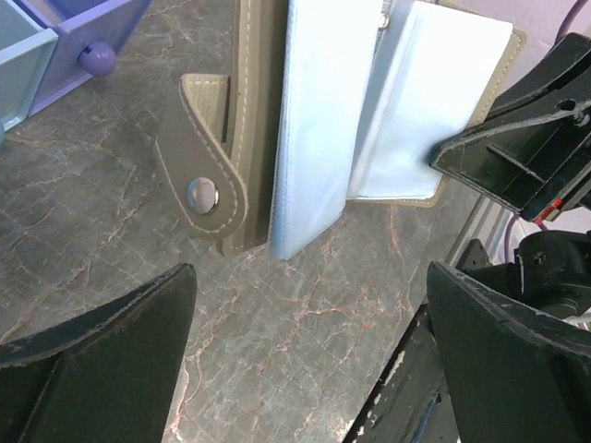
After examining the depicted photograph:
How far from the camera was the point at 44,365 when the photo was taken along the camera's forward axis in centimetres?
6.8

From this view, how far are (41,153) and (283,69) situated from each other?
173 mm

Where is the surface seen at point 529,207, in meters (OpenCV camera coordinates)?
(0.141, -0.009, 0.231)

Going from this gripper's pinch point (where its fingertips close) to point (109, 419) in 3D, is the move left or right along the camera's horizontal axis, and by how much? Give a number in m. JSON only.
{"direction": "left", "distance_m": 0.046}

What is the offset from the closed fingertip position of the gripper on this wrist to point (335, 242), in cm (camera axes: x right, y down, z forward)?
(3.2, 0.0, 21.6)

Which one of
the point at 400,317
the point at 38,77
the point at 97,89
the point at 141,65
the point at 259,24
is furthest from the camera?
the point at 400,317

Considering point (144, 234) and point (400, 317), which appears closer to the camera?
point (144, 234)

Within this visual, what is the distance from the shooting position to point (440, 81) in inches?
7.11

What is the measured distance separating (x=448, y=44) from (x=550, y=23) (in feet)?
1.732

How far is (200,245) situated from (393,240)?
9.04 inches

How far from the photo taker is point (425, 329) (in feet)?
1.364

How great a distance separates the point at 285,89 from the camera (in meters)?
0.121

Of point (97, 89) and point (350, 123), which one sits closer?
point (350, 123)

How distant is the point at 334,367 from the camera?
32.0 cm

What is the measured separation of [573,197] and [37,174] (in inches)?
11.99

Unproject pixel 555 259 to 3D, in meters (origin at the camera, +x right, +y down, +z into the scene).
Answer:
(0.261, 0.038, 0.384)

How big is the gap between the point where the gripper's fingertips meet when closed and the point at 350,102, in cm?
6.7

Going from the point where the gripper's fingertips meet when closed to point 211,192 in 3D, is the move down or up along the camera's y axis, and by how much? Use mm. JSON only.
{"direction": "up", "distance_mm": 26}

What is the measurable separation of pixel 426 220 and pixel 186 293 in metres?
0.404

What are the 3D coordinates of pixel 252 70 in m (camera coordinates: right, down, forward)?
(-0.012, -0.044, 0.116)

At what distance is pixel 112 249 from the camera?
0.237m

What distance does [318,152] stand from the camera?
0.474 ft

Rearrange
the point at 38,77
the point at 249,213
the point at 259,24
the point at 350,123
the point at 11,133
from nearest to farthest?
the point at 259,24
the point at 249,213
the point at 350,123
the point at 38,77
the point at 11,133

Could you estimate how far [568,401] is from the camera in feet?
0.209

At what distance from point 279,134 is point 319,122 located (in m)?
0.018

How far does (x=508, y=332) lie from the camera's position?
8.4cm

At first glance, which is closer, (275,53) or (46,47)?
(275,53)
